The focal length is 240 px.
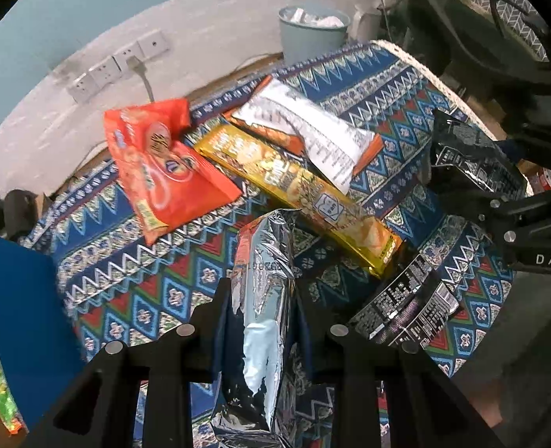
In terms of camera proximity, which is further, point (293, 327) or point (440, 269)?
point (440, 269)

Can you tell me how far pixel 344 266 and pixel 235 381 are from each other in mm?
159

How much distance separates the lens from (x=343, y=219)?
19.9 centimetres

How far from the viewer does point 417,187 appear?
24.3 cm

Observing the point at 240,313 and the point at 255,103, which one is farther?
the point at 255,103

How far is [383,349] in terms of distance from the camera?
0.07 m

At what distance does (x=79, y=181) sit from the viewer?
220 millimetres

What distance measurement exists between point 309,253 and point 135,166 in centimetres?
18.3

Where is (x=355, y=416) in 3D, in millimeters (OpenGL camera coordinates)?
(20, -47, -42)

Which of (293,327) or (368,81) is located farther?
(368,81)

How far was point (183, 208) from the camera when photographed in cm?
20.8

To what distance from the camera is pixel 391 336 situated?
0.15 m

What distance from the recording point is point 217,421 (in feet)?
0.22

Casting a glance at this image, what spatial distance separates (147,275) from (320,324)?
0.18 m

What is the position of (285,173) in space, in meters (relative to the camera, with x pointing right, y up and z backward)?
(0.009, 0.045, -0.213)

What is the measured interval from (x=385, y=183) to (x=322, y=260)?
115mm

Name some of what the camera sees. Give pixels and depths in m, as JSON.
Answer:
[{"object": "cloth", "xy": [113, 303], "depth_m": 0.182}]

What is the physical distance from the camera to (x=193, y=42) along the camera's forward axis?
589 millimetres
